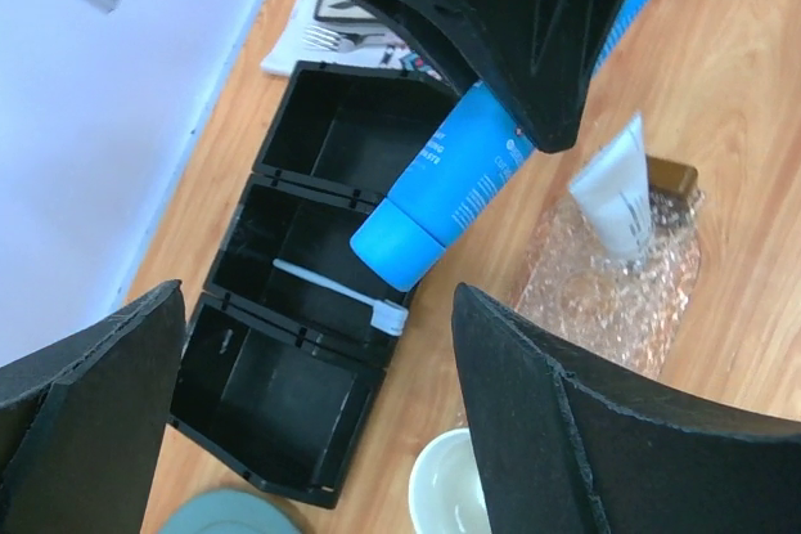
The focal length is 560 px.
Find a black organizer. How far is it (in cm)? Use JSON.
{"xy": [253, 373], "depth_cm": 55.7}
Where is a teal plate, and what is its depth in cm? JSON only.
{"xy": [226, 511], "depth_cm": 51.2}
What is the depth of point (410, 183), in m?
0.190
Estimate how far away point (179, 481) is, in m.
0.566
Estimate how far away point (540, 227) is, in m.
0.457
